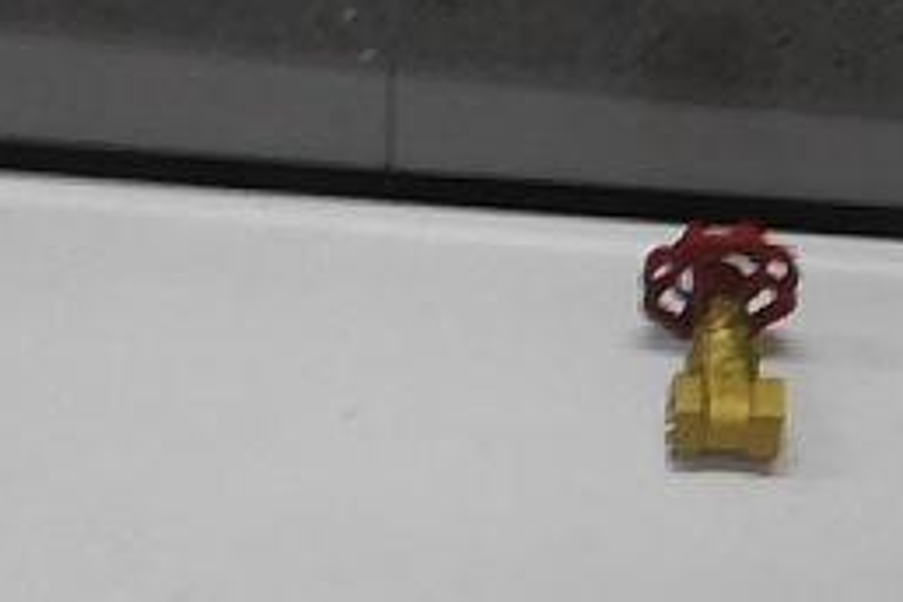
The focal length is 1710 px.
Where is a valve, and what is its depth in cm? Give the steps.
Pixel: (719, 285)
Edge pixels: (721, 225), (721, 453)
Apparent span = 453 - 225 = 228 px
Physical span ~ 7.4 cm
Depth = focal length * physical span / apparent span = 1710 * 7.4 / 228 = 55.5 cm
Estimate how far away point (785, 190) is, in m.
0.621
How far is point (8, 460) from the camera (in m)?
0.497
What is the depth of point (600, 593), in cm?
48.1
